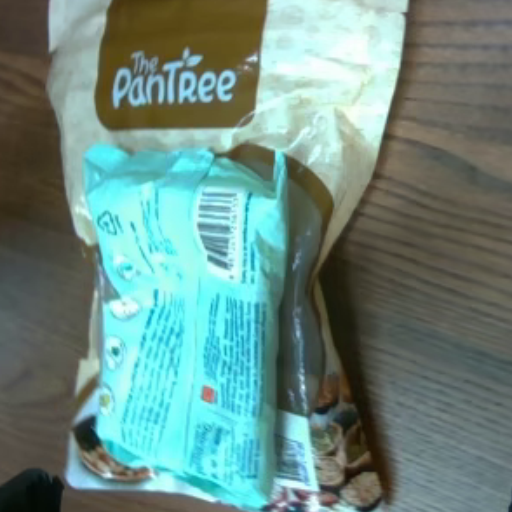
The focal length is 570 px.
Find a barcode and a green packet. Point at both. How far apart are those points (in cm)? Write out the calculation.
Barcode: pixel (222, 202), depth: about 17.4 cm
Green packet: pixel (187, 211), depth: about 17.9 cm
Difference across the image: about 1.2 cm
Depth difference = 17.9 - 17.4 = 0.5 cm
Total distance = sqrt(difference across the image^2 + depth difference^2) = sqrt(1.2^2 + 0.5^2) = 1.3 cm
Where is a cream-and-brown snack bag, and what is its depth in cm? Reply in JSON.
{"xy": [222, 80], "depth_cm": 18.6}
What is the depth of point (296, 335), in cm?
19.3
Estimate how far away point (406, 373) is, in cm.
22.6
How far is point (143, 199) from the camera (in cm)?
18.8
